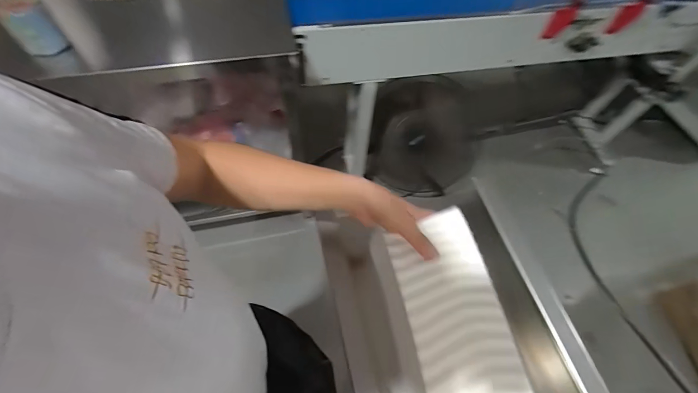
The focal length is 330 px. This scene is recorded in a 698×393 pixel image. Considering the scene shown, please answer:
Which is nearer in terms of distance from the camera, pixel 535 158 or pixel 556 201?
pixel 556 201

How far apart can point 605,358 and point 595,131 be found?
1.118 m

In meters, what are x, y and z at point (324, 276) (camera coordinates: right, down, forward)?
(-0.102, 0.336, 1.384)

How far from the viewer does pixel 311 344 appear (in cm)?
49.7

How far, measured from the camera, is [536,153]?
1813mm

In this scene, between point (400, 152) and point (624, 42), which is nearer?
point (624, 42)

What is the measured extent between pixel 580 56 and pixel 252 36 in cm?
110.6

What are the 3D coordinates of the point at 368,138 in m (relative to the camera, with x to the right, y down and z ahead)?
(0.091, -0.274, 1.553)

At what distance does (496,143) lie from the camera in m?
1.918

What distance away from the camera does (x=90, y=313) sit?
0.586 feet

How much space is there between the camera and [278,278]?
138.3 cm

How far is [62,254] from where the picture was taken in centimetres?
17.8

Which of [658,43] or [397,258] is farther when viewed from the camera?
[658,43]

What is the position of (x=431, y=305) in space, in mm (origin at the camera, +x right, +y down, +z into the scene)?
(98, 128, 390)

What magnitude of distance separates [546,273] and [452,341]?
1.284 meters

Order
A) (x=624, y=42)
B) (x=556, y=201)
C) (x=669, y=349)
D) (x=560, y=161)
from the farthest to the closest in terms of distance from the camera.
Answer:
(x=560, y=161), (x=556, y=201), (x=669, y=349), (x=624, y=42)

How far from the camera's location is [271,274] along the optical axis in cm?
139.0

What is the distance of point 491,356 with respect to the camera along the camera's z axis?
362 millimetres

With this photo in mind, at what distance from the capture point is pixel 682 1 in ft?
3.259

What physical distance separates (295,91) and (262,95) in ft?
0.764

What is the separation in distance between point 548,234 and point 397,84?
94.6 cm

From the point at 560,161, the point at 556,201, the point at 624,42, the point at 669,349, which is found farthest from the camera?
the point at 560,161

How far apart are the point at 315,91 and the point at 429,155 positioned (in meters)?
0.578
